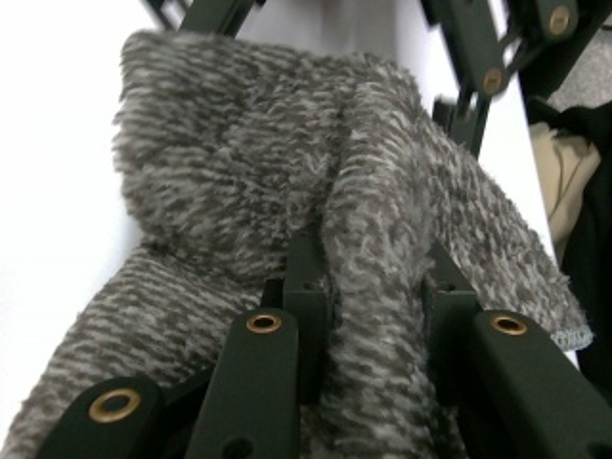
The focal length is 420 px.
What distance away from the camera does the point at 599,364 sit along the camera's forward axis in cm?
22.0

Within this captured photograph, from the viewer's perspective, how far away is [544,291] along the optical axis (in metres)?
0.086

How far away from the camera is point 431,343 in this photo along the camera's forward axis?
74 mm

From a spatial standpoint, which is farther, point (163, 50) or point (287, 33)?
point (287, 33)

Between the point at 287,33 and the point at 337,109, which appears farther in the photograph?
the point at 287,33

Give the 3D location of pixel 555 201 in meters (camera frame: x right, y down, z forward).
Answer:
(0.178, -0.020, 0.287)

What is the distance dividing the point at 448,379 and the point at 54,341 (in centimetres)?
13.2

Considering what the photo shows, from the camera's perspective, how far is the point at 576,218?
10.60 inches

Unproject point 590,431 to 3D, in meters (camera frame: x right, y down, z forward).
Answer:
(0.033, 0.023, 0.046)

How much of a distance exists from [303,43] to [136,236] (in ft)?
0.372

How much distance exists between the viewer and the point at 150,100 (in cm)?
9.4

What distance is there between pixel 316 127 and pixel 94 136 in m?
0.118

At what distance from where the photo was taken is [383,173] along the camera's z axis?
0.264 ft

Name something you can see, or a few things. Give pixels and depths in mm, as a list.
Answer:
- cloth (234, 163): 96 mm

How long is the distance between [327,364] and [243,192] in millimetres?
43

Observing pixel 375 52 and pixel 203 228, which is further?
pixel 375 52

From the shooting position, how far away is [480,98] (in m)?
0.121

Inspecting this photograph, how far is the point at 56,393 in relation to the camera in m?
0.083
